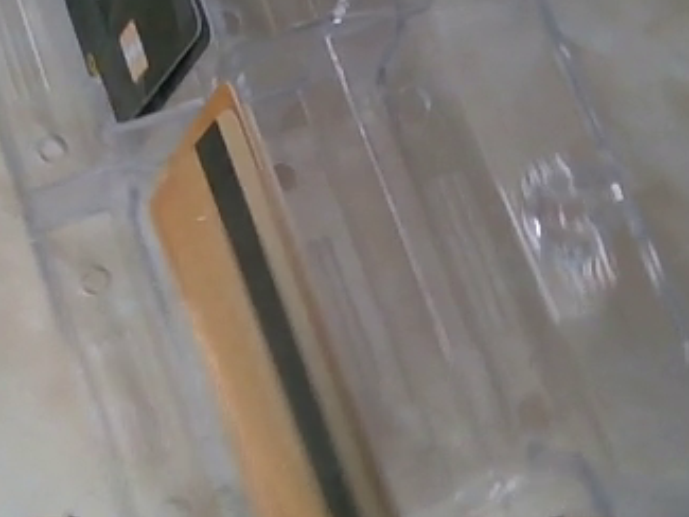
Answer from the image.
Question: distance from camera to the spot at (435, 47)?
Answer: 23.5 centimeters

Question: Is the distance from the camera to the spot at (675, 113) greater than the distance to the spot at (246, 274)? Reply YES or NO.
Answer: YES

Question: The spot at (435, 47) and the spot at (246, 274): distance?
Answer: 11.0 centimeters

